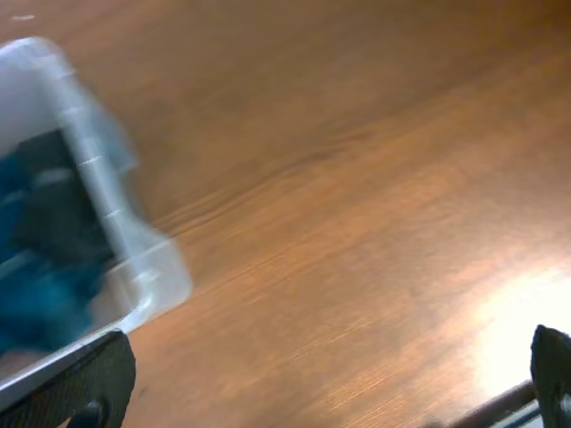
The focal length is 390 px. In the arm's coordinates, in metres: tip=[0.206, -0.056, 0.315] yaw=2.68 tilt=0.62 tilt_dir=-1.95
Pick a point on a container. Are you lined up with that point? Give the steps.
Container: at (14, 96)
Going straight down, the gripper lands at: (335, 301)
Offset right in the image ≈ -0.315 m
Offset up in the image ≈ 0.198 m
Image right, in the arm's axes = (cos(yaw), sin(yaw)) = (cos(2.68), sin(2.68)) = (-0.895, 0.445)
Image up, in the arm's axes = (-sin(yaw), cos(yaw)) = (-0.445, -0.895)
Move = offset right × image right + offset up × image up = -0.315 × (-0.895, 0.445) + 0.198 × (-0.445, -0.895) = (0.194, -0.317) m
Target = tip + move = (0.206, -0.056) + (0.194, -0.317) = (0.400, -0.373) m
Length of the move = √(0.194² + (-0.317)²) = 0.372 m
Lined up (within 0.02 m)? 0.372 ≥ 0.02, so no
